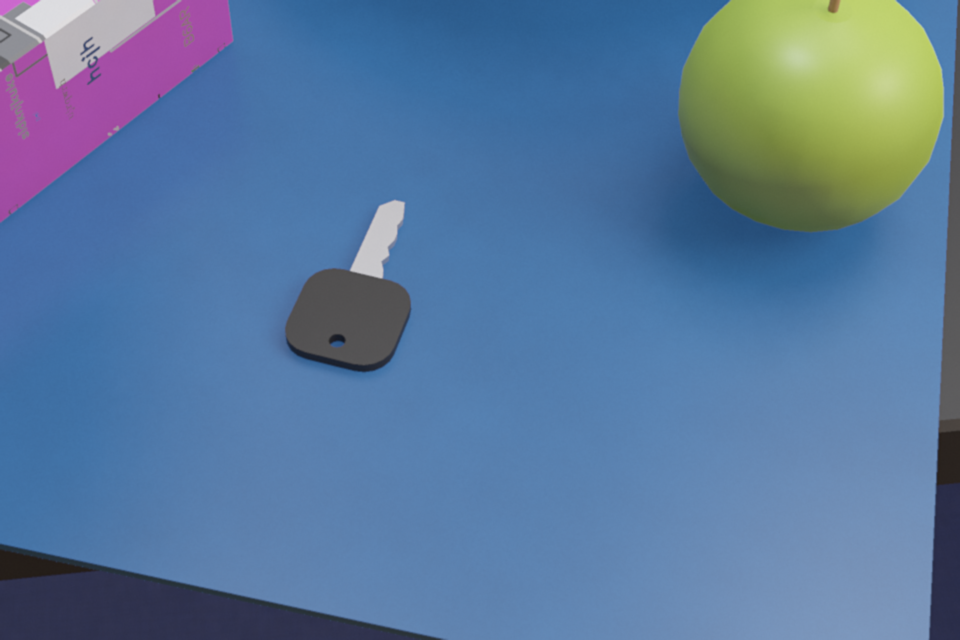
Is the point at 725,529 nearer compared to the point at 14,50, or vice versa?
the point at 725,529

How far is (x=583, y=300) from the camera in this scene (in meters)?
0.374

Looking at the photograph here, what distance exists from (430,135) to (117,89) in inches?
3.21

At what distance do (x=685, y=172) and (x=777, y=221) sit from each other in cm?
4.0

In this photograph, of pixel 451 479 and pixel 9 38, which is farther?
pixel 9 38

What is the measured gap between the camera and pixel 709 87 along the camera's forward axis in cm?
36.1

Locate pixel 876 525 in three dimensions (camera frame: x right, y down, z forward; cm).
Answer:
(8.6, 4.5, 33.6)

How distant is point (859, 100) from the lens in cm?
34.7

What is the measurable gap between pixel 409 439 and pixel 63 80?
0.411 feet

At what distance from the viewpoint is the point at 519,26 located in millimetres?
437

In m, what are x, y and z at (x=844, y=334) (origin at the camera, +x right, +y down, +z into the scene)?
(0.087, 0.003, 0.369)

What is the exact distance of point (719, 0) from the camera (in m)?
0.446

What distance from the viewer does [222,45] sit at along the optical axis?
0.426 meters

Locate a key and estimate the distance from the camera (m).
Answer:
[354,305], 0.368 m

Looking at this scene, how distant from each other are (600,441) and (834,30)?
0.107 metres

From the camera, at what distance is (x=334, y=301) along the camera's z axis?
0.368 meters

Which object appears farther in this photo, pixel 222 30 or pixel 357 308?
pixel 222 30

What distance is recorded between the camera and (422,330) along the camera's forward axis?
0.367 metres
